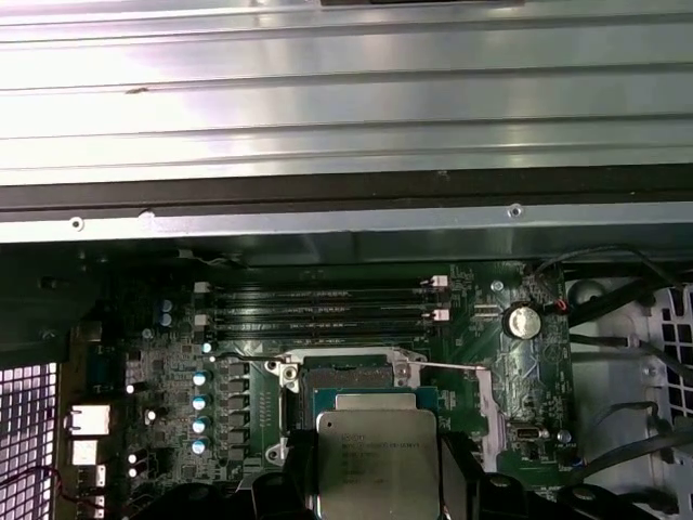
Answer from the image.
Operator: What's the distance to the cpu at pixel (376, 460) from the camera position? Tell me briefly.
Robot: It's 15.0 cm away.
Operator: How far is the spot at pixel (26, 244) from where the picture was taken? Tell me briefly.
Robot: Looks like 14.2 cm.
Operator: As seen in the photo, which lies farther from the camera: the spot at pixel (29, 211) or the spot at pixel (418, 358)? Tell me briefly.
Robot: The spot at pixel (418, 358) is the farther one.
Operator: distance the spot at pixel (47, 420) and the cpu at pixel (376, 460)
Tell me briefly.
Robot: Roughly 19.5 cm.
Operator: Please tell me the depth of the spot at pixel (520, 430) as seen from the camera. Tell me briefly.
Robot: Roughly 25.6 cm from the viewpoint.
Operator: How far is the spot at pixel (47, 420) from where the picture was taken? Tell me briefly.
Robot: Close to 23.4 cm.
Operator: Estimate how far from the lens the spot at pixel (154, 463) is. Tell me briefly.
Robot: 26.7 cm from the camera.
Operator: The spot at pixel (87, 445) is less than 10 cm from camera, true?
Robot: No
